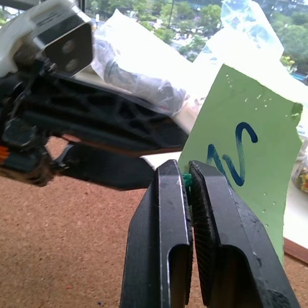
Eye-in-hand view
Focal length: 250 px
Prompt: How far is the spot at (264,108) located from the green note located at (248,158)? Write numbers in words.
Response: three centimetres

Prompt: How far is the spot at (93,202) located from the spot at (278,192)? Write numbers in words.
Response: seventeen centimetres

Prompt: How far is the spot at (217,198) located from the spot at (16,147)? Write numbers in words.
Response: nine centimetres

